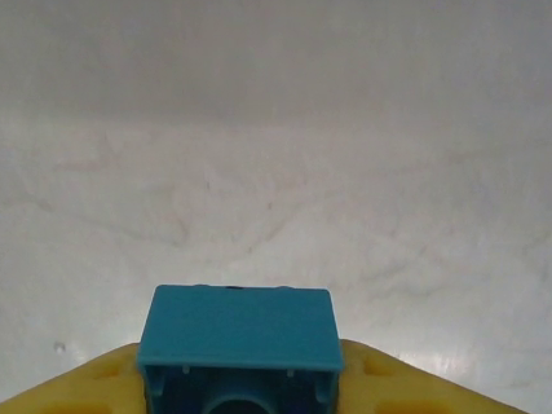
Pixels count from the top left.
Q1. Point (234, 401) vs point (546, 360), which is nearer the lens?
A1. Point (234, 401).

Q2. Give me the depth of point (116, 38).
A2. Roughly 7.1 inches.

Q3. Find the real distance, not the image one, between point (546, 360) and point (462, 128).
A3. Roughly 4.1 inches.

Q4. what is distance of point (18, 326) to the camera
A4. Roughly 7.6 inches.

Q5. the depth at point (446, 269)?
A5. Roughly 8.3 inches.

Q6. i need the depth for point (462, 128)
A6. Roughly 7.9 inches.

